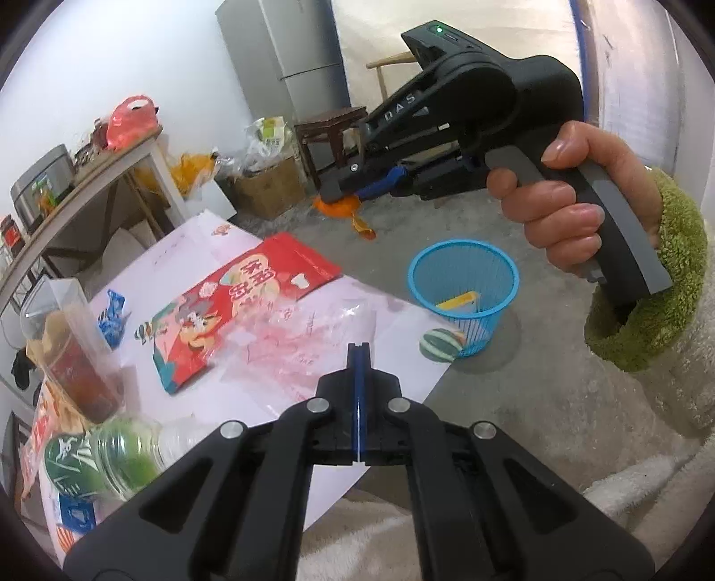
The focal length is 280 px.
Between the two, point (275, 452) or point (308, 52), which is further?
point (308, 52)

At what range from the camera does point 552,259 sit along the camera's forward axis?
13.4 cm

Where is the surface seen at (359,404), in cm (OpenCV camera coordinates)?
(0.0, 4.0, 9.0)

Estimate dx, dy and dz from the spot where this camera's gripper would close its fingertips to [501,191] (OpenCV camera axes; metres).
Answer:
(0.083, -0.090, 0.008)

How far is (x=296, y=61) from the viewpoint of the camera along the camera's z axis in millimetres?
1332

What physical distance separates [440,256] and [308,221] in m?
0.897

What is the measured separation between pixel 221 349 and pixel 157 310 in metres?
0.218

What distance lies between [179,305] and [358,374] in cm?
28.8

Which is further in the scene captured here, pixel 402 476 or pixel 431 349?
pixel 402 476

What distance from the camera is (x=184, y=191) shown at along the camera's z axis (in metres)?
1.405

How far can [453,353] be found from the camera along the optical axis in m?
0.186

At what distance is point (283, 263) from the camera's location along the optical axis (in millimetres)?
306

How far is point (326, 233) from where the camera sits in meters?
1.283

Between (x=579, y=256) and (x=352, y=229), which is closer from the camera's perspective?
(x=579, y=256)

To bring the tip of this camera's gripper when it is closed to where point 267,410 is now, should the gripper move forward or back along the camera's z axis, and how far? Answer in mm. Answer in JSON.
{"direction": "forward", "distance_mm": 64}

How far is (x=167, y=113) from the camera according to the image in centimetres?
136.8

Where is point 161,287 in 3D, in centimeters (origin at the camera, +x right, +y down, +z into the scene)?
(-35.0, 0.0, 40.0)

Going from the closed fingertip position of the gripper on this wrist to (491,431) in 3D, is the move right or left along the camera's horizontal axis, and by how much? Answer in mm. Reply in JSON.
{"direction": "right", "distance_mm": 40}

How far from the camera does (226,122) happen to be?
175.0 centimetres

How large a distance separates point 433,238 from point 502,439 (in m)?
1.076

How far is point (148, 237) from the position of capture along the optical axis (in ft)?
3.638

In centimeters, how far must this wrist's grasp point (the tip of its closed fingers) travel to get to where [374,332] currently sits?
9.6

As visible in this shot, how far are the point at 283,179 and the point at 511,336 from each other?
1.409 metres

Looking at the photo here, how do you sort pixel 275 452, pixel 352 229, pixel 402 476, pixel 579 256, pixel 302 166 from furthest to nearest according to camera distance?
pixel 302 166 → pixel 352 229 → pixel 402 476 → pixel 579 256 → pixel 275 452

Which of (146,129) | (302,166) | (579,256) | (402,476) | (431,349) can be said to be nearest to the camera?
(579,256)

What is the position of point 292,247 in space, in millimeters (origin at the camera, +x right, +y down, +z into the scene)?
(-82, -48, 329)

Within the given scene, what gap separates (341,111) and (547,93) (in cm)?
159.1
